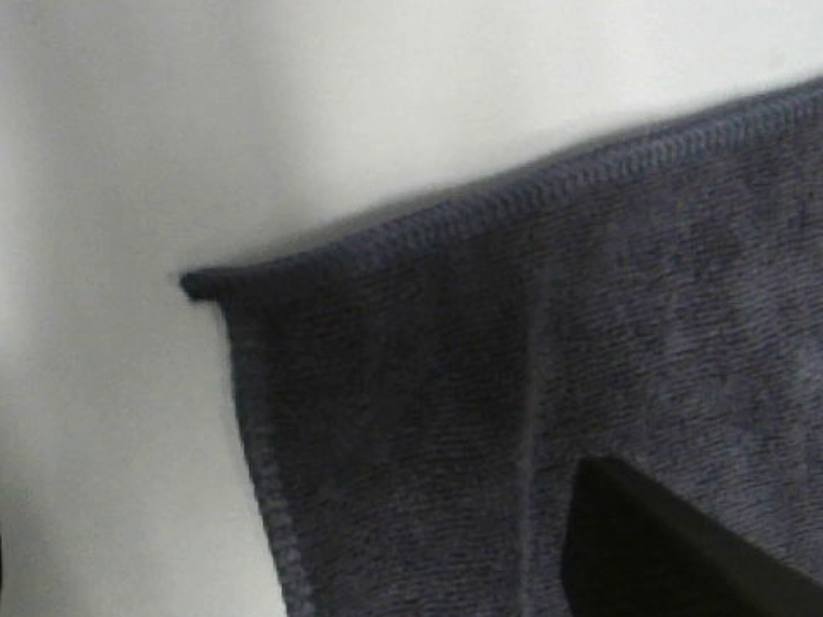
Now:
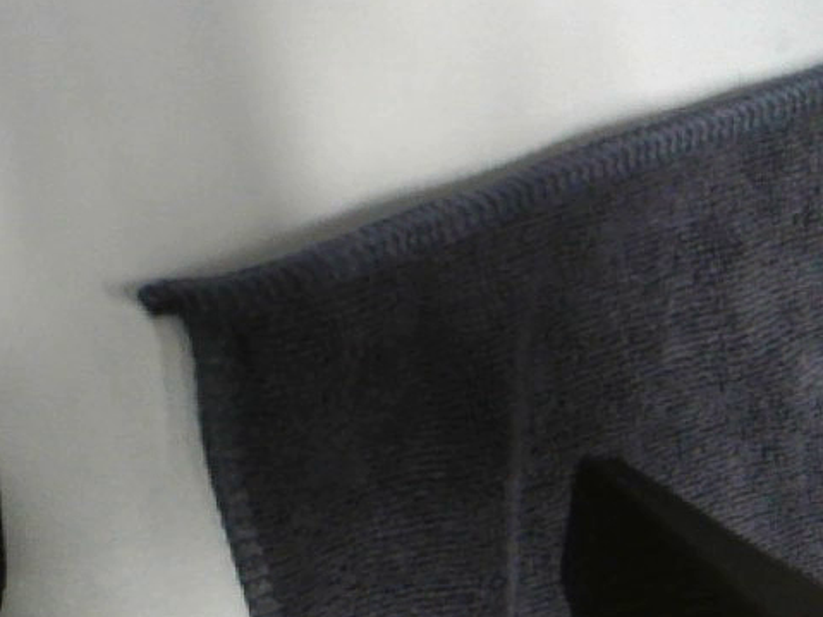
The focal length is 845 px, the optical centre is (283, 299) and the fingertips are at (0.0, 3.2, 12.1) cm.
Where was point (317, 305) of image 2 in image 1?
[343, 293]
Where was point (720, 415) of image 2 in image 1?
[722, 406]
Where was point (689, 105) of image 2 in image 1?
[688, 116]
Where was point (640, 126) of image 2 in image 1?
[641, 134]
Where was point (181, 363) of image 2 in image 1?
[218, 345]
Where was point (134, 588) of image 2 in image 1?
[171, 554]
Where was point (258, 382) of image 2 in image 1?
[289, 363]
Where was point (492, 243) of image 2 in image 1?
[504, 239]
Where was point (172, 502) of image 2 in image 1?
[208, 473]
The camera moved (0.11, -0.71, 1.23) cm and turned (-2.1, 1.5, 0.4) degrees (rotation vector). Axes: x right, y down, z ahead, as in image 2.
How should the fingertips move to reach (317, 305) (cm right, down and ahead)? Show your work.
Same point in image 1: (343, 293)
Lens distortion: small
Without the rotation = (343, 293) rotated by (2.1, -1.5, -0.4) degrees = (321, 262)
Shift in y = 262 − 305 = -43 px
Pixels from centre = 262 − 299 = -37 px
Depth = (focal length × move down − pixels from centre × move ahead) / shift = (845 × (-0.71) − (-37) × 1.23) / (-43) = (-599.95 − (-45.51)) / (-43) = -554.44 / (-43) = 12.9 cm
Right of the camera = (x − centre x) × depth / focal length = (317 − 283) × 12.9 / 845 = 0.5 cm
Down from the camera = (y − centre y) × depth / focal length = (305 − 299) × 12.9 / 845 = 0.1 cm
Offset = (right, down, depth) − fingertips = (0.5, 0.1, 12.9) − (0.0, 3.2, 12.1) = (0.5, -3.1, 0.8) cm
Between the fingers? no
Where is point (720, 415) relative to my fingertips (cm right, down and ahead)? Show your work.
Same point in image 1: (722, 406)
Lens distortion: small
Without the rotation = (722, 406) rotated by (2.1, -1.5, -0.4) degrees = (693, 371)
Shift in y = 371 − 415 = -44 px
Pixels from centre = 371 − 299 = 72 px
Depth = (focal length × move down − pixels from centre × move ahead) / shift = (845 × (-0.71) − 72 × 1.23) / (-44) = (-599.95 − 88.56) / (-44) = -688.51 / (-44) = 15.6 cm
Right of the camera = (x − centre x) × depth / focal length = (720 − 283) × 15.6 / 845 = 8.1 cm
Down from the camera = (y − centre y) × depth / focal length = (415 − 299) × 15.6 / 845 = 2.1 cm
Offset = (right, down, depth) − fingertips = (8.1, 2.1, 15.6) − (0.0, 3.2, 12.1) = (8.1, -1.1, 3.5) cm
Between the fingers? no
